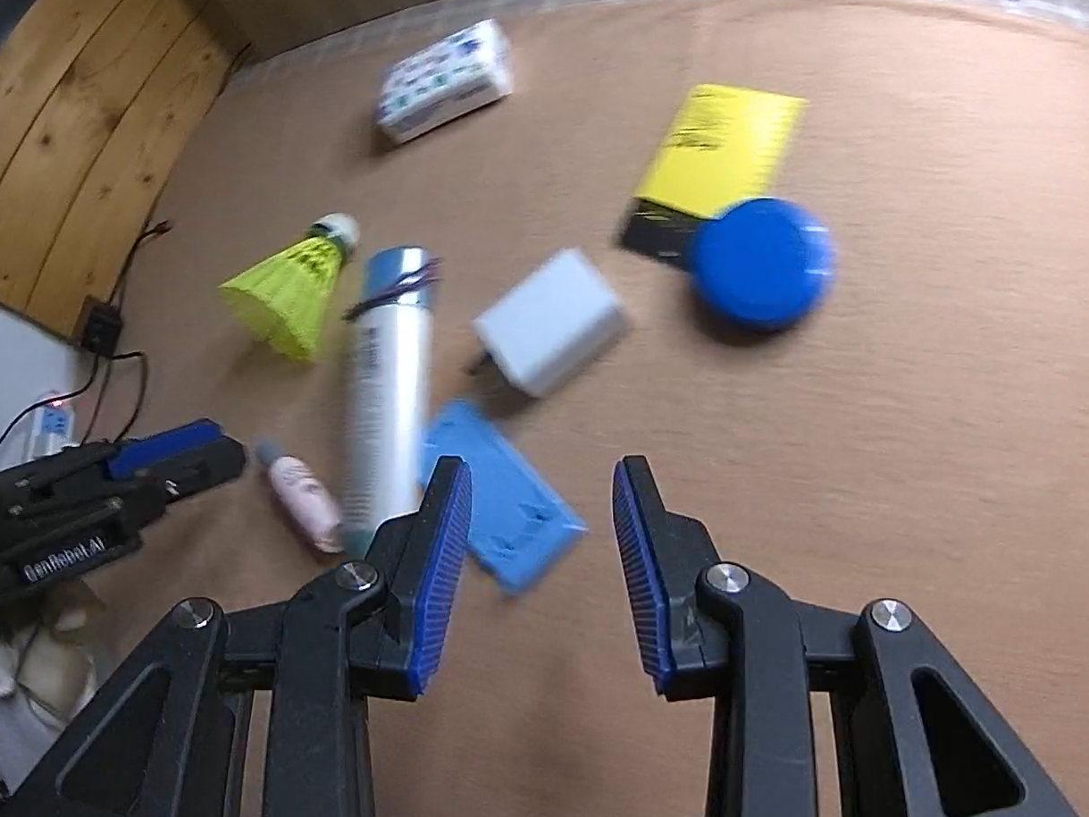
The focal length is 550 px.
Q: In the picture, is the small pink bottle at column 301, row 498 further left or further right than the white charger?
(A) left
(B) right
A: (A) left
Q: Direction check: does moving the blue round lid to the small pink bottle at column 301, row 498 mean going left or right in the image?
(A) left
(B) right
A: (A) left
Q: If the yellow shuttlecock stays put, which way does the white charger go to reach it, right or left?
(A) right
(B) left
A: (B) left
